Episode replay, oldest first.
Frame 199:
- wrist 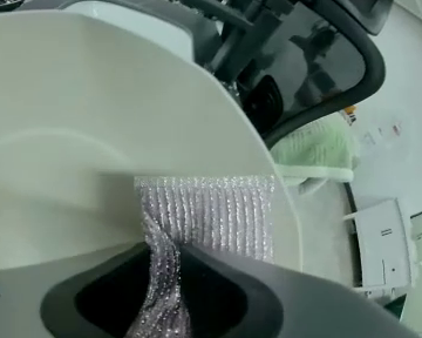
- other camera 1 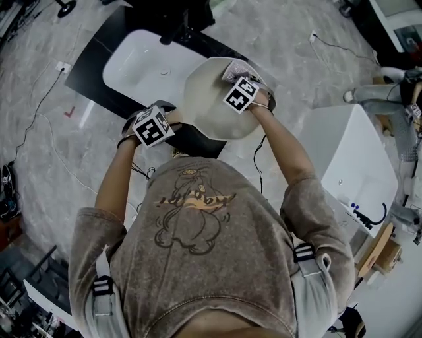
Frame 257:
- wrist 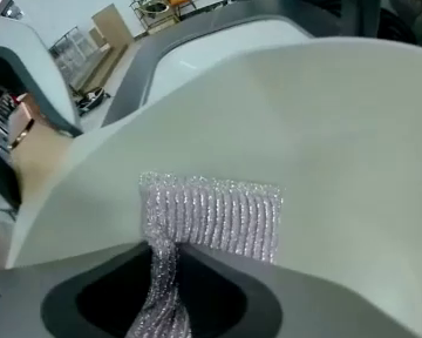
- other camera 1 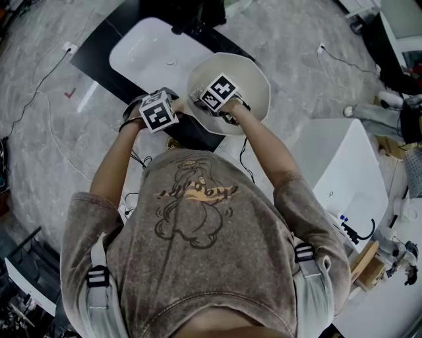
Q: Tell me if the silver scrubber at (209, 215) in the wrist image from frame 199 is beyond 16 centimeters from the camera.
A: No
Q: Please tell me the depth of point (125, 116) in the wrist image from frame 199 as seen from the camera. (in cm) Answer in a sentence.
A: It's roughly 12.6 centimeters from the lens.
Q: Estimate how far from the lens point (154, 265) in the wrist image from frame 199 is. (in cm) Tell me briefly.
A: Approximately 10.1 centimeters.
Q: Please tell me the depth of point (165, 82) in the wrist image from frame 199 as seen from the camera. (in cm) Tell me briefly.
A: Roughly 12.6 centimeters from the viewpoint.
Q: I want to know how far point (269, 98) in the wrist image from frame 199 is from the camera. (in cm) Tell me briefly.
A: Roughly 54.1 centimeters from the viewpoint.
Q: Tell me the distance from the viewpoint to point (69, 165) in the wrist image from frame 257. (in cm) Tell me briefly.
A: Estimated at 7.6 centimeters.
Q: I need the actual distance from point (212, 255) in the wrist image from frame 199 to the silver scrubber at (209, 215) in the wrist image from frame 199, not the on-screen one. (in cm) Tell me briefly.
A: roughly 2.8 centimeters
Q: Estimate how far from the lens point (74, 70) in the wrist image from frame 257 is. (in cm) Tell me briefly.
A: Approximately 271.7 centimeters.
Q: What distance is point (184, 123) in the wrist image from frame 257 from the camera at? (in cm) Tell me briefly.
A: About 9.0 centimeters.
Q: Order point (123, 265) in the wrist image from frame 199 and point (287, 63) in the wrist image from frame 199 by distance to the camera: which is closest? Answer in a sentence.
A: I'd say point (123, 265) in the wrist image from frame 199.
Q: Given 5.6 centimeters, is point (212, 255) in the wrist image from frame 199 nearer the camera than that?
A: No
